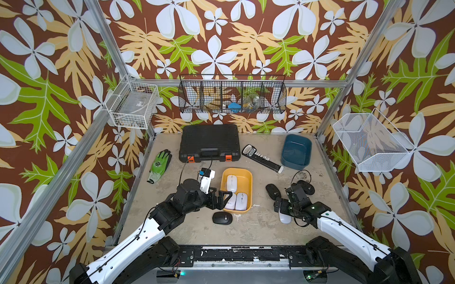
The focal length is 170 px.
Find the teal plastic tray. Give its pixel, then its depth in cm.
(297, 148), 116.7 cm
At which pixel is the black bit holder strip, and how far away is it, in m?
(249, 150), 1.120 m
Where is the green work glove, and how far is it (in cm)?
(160, 163), 104.9 cm
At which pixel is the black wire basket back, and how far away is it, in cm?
(244, 94), 98.3 cm
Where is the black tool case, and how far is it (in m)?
(201, 142), 1.102 m
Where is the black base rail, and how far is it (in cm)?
(212, 256), 76.6 cm
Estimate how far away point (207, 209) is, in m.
0.90
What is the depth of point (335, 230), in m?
0.52
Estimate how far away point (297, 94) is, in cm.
102.2
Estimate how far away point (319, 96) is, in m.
1.04
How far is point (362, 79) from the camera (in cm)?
87.1
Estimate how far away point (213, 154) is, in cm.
105.4
